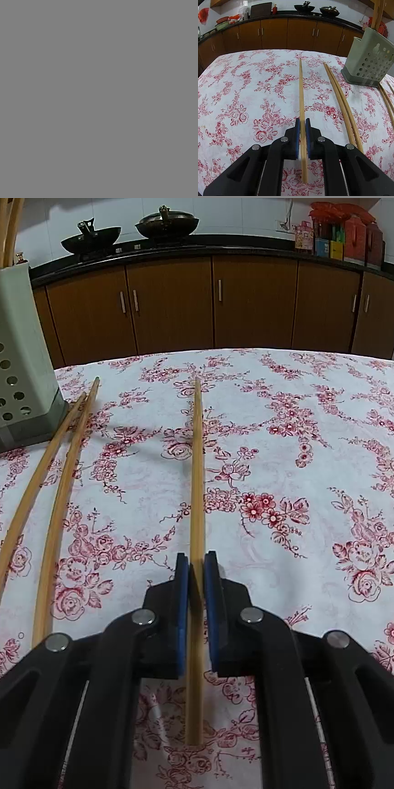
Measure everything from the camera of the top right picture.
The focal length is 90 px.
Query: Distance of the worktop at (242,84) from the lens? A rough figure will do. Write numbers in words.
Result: seventeen centimetres
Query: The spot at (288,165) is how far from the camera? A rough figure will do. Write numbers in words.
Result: nine centimetres
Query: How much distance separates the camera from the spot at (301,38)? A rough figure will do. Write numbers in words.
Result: one hundred eight centimetres
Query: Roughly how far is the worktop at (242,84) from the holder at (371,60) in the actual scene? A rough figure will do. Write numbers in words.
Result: twenty-eight centimetres
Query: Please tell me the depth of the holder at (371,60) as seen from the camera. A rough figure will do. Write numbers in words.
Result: fourteen centimetres
